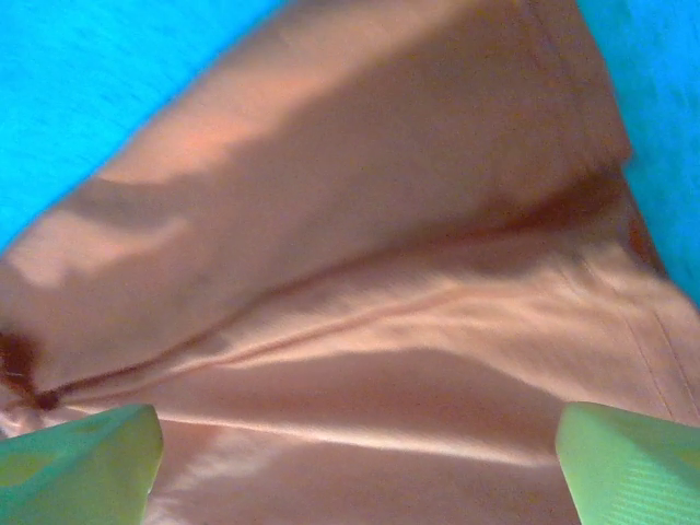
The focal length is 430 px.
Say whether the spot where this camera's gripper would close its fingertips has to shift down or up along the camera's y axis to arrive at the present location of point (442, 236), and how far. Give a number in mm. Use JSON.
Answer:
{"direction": "up", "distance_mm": 45}

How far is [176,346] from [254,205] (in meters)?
0.099

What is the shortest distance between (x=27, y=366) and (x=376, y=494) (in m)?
0.275

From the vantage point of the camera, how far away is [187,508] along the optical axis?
0.254 m

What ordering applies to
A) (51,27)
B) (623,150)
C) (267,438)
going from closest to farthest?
1. (623,150)
2. (267,438)
3. (51,27)

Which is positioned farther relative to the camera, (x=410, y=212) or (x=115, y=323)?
(x=115, y=323)

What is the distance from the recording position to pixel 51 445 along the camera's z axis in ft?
0.236

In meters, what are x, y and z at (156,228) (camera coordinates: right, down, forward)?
(-0.104, -0.021, 0.229)

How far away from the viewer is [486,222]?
143 mm

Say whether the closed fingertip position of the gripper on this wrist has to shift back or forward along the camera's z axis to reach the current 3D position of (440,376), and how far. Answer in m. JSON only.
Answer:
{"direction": "forward", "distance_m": 0.068}

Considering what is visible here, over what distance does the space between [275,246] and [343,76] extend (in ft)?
0.250

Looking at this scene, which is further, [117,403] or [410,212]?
[117,403]

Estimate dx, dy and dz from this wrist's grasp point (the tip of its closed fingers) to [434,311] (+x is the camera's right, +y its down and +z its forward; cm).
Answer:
(2.9, -1.9, 6.2)

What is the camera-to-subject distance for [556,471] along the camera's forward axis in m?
0.145

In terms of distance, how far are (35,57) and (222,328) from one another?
209mm

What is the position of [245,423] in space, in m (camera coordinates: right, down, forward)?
(-0.053, 0.079, 0.214)

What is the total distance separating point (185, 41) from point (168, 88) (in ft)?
0.077

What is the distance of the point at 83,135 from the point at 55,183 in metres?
0.048

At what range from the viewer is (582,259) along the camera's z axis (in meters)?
0.127

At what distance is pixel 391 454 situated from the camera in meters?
0.178

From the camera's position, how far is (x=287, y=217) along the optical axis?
18.4cm

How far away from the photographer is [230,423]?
21.9 cm

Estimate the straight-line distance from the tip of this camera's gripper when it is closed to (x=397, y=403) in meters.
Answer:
0.083

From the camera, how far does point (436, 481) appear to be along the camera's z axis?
16.9 cm

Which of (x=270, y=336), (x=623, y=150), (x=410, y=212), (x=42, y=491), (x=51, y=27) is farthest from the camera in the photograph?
(x=51, y=27)

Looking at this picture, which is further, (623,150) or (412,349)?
(412,349)

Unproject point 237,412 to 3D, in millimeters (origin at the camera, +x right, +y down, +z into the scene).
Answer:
(-58, 74, 216)
